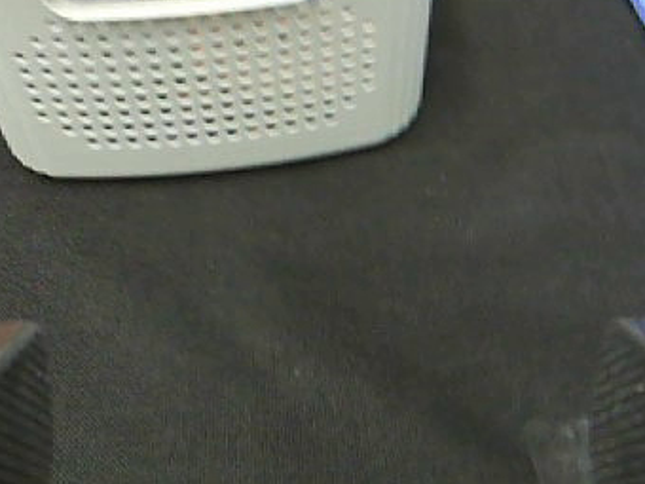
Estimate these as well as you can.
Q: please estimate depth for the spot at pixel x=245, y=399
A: 42.7 cm
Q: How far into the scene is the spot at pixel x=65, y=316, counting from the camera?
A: 45.9 cm
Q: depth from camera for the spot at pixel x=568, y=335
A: 43.8 cm
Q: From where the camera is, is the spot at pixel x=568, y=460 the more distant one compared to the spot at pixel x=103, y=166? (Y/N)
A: N
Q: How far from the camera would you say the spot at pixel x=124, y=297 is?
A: 46.4 cm
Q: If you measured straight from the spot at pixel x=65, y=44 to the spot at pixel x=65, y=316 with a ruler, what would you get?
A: 13.1 cm
